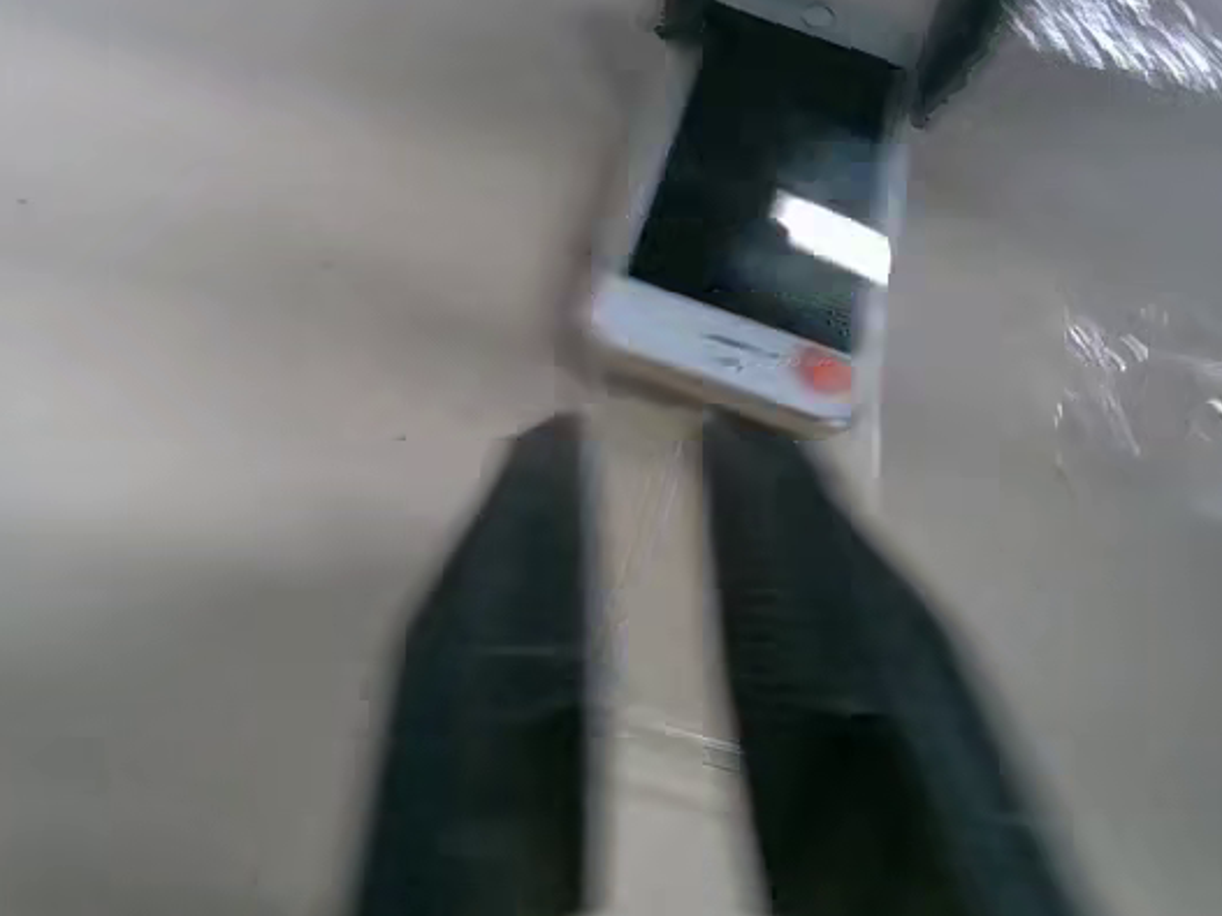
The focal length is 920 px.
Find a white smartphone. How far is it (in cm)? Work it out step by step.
Pixel: (743, 281)
Edge pixels: (637, 157), (892, 240)
Size in pixels = √((892 - 637)² + (240 - 157)²) = 268 px
True size ≈ 5.7 cm
Distance = focal length × true size / size in pixels = 920 × 5.7 / 268 = 19.6 cm
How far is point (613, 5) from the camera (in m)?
0.226
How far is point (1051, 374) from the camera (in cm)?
19.1
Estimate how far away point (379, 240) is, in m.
0.178
